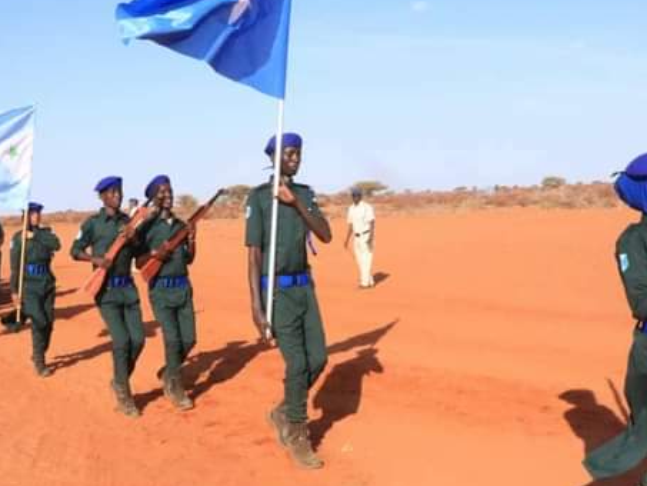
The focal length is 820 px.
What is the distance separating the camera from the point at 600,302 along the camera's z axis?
1489cm

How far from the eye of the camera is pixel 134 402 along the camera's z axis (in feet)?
30.1

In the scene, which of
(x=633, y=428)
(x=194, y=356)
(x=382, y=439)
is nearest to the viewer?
(x=633, y=428)

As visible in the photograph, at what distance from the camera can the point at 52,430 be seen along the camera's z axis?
8109 millimetres

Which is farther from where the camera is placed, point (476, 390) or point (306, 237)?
point (476, 390)

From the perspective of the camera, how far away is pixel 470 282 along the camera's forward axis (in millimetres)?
18468

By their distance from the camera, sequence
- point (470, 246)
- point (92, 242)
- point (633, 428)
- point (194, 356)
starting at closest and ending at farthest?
point (633, 428) → point (92, 242) → point (194, 356) → point (470, 246)

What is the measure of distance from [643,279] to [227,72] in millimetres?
4150

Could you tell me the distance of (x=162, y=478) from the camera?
6683 millimetres

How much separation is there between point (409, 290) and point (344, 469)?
11206 millimetres

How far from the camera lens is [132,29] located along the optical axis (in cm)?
688

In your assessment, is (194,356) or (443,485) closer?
(443,485)

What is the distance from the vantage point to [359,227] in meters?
17.8

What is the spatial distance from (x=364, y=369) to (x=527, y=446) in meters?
3.30

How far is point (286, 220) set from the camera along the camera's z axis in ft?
22.4

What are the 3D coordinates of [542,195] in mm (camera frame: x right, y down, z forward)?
(12215, -2670, 45560)

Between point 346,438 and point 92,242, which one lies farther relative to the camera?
point 92,242

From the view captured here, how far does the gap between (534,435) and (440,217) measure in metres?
27.6

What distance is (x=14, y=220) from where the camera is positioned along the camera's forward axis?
69111mm

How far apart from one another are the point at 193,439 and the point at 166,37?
3717 mm

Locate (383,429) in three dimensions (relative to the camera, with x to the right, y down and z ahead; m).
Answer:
(0.58, 1.79, 7.83)

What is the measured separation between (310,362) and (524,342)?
5.33 meters

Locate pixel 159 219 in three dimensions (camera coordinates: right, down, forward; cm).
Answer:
(-185, -26, 928)
